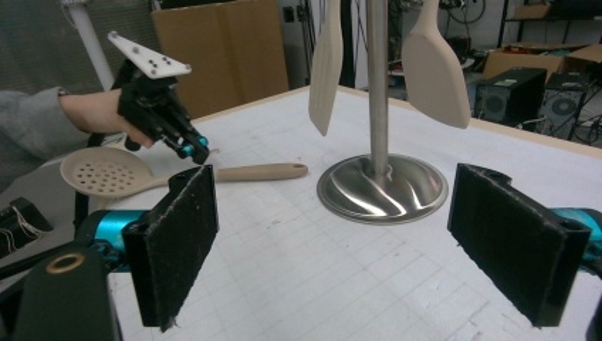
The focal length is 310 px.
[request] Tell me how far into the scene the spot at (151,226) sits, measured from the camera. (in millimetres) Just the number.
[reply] 64
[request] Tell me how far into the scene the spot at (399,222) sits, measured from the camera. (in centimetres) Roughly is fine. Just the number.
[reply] 30
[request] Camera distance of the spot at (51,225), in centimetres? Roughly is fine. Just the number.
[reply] 157
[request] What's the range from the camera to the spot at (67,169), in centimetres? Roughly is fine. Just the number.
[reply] 39
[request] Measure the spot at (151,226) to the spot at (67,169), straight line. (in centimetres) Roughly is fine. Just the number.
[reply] 42
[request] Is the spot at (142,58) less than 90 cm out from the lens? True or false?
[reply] true
